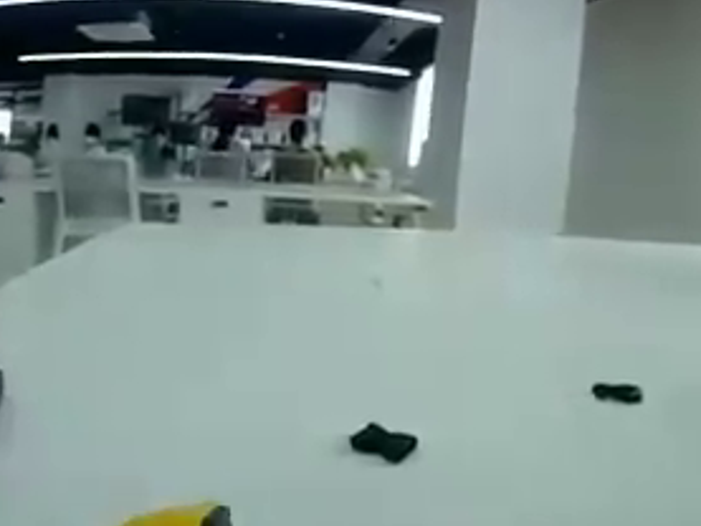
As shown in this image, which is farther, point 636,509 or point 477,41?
point 477,41

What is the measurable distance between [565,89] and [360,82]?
281.6cm

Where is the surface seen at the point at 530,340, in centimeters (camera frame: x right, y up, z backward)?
(15.7, -6.9, -45.1)

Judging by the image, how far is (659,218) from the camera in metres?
3.182

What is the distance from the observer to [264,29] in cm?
565.3

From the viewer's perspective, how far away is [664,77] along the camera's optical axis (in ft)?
10.101

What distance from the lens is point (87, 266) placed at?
66.3cm

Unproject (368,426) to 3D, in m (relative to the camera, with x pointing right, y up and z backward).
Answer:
(0.007, -0.088, -0.282)

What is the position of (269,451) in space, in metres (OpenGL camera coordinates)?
(-0.045, -0.094, -0.261)

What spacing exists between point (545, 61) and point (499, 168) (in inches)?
33.22

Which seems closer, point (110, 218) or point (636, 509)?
point (636, 509)

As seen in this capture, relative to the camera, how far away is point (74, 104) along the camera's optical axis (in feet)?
18.949

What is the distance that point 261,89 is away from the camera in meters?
5.969

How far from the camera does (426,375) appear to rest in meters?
0.367

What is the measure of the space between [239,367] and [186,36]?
627.3 centimetres

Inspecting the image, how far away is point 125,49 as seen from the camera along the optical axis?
5658 mm

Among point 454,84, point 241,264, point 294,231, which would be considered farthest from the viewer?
point 454,84

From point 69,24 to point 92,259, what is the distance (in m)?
5.856

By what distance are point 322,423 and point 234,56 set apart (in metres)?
6.315

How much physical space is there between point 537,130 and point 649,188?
89.9cm

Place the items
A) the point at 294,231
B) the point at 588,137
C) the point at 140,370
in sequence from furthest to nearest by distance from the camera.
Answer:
1. the point at 588,137
2. the point at 294,231
3. the point at 140,370

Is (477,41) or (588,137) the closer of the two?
(477,41)

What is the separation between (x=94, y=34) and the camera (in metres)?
5.252
